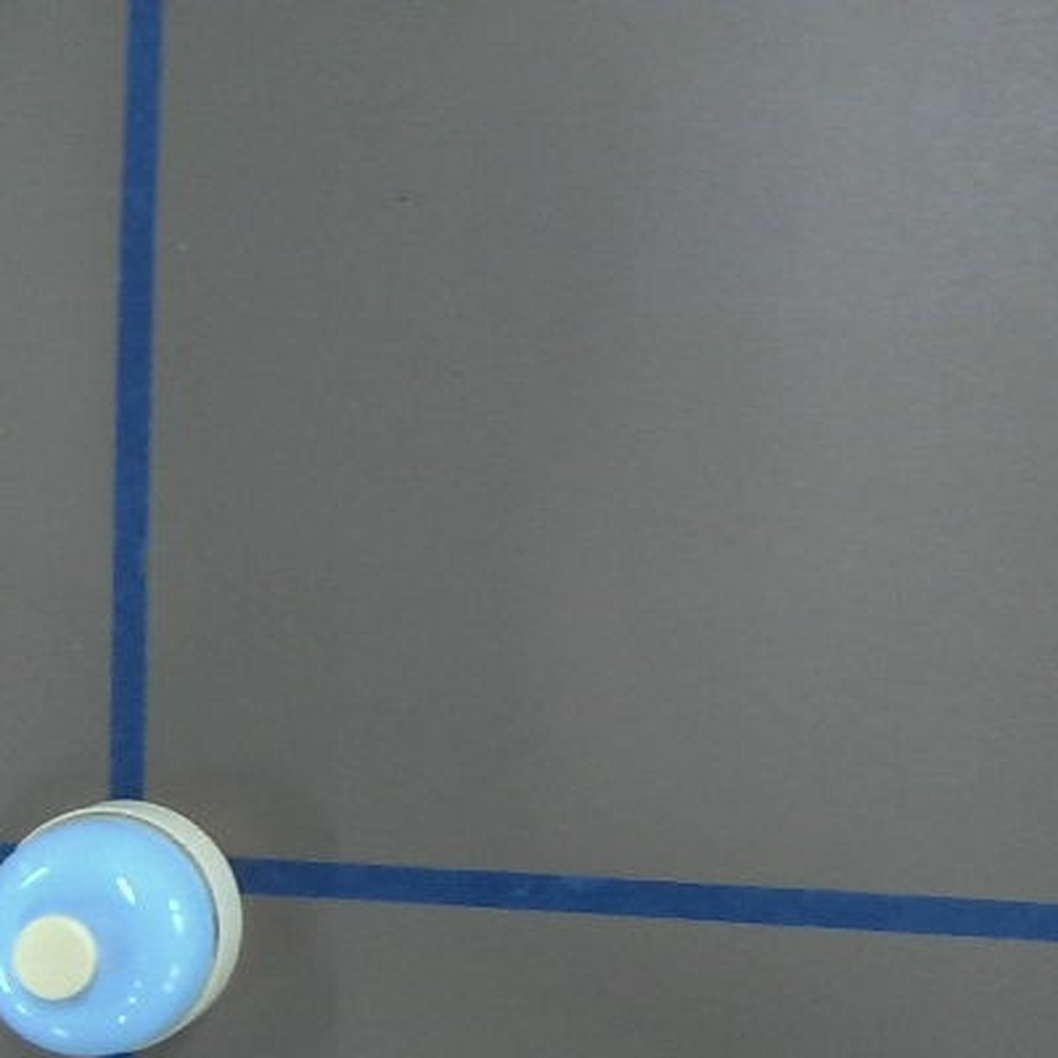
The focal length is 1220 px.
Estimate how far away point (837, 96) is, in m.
0.323
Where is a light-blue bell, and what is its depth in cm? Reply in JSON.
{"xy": [109, 919], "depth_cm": 29.6}
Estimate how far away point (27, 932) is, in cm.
29.1
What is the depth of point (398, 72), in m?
0.333
